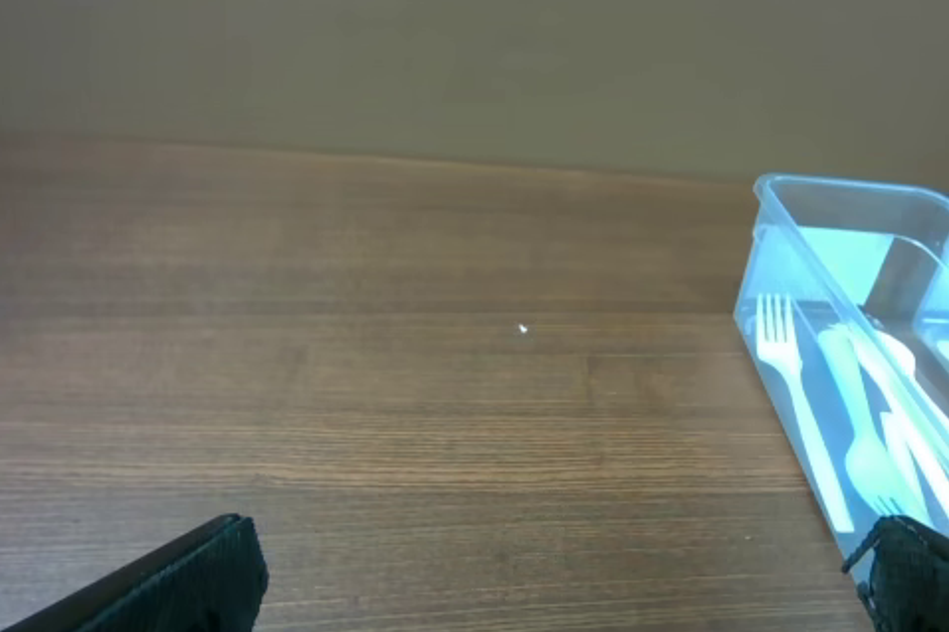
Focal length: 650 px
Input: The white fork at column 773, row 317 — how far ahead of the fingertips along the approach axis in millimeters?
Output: Along where the gripper points, the separation between its tips and the white fork is 287 millimeters.
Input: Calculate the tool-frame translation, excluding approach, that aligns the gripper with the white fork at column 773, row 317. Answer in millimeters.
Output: Aligning the claw with the white fork at column 773, row 317 in the end effector's frame takes 126 millimeters to the right and 101 millimeters down.
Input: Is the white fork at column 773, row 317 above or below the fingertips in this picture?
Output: The white fork at column 773, row 317 appears above the fingertips in the picture.
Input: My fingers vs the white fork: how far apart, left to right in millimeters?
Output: The off-center distance of the white fork from the gripper centerline is 126 millimeters to the right.
